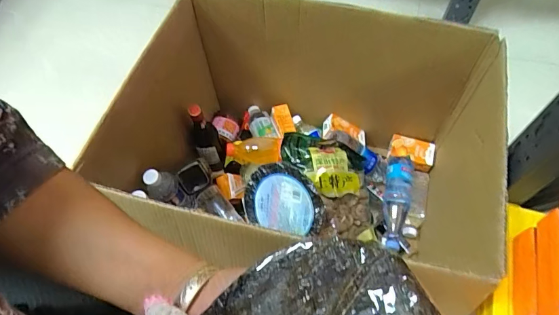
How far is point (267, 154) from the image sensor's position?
2.973 feet

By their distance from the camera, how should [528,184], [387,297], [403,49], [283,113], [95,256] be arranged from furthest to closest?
[283,113]
[403,49]
[528,184]
[95,256]
[387,297]

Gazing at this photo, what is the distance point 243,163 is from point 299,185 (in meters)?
0.213

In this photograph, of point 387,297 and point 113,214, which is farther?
point 113,214

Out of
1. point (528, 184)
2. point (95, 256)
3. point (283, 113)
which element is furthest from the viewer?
point (283, 113)

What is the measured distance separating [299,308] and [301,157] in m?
0.623

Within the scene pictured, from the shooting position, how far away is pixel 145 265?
0.287 metres

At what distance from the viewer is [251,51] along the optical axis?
942 mm

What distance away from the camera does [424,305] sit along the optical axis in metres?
0.242

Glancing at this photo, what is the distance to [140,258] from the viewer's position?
288mm

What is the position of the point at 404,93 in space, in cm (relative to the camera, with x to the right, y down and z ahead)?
(29.3, -15.0, 90.4)

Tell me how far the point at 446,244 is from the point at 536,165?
1.590 ft

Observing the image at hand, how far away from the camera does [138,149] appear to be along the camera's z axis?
31.95 inches

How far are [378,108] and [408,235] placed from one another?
0.320 meters

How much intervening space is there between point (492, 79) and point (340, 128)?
35.3cm

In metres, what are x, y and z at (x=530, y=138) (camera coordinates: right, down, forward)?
(0.346, -0.027, 0.532)

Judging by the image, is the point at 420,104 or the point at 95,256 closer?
the point at 95,256

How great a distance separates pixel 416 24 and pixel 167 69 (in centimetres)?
46.5

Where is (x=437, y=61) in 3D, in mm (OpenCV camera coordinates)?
(321, -194, 783)

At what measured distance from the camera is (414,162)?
970 millimetres

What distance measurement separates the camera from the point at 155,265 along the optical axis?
0.945 ft

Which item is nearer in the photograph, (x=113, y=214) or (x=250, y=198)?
(x=113, y=214)

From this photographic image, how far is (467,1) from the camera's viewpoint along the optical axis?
1.168 meters
